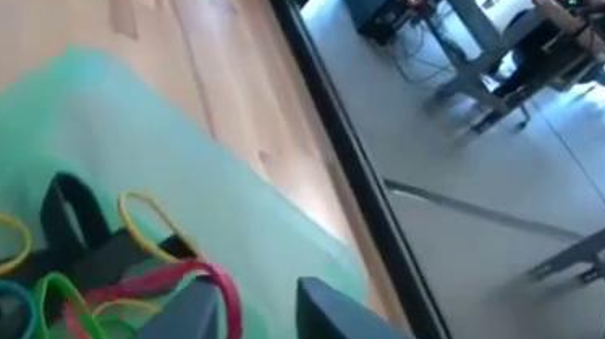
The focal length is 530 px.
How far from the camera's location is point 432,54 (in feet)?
12.203

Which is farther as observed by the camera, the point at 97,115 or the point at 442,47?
the point at 442,47

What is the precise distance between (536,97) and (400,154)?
207.7cm

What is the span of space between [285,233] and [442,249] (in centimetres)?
212.5

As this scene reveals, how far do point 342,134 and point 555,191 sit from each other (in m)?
3.723

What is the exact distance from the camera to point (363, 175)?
45.8 centimetres

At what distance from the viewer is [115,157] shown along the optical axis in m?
0.303

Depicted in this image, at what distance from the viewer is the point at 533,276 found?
2.781 m

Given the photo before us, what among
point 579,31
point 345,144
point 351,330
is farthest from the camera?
point 579,31

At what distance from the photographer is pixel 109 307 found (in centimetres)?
22.9

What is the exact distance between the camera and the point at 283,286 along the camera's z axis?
1.076 ft

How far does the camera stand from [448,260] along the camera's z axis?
2.345 m

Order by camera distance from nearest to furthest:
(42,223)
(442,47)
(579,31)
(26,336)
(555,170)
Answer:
(26,336), (42,223), (579,31), (442,47), (555,170)

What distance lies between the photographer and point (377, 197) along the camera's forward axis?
0.442 metres

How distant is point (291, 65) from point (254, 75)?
0.235ft

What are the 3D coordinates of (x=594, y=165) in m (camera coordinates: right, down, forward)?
(2.105, -0.014, 4.226)

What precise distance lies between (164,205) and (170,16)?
0.210 metres

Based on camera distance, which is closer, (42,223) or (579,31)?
(42,223)

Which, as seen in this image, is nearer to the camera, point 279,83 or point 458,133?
point 279,83

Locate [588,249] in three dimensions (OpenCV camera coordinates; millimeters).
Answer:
(1469, 427, 2968)

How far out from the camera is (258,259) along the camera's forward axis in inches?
12.96

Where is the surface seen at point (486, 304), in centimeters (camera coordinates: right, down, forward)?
(75.9, 57.1, 230.9)

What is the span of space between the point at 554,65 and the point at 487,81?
366 millimetres
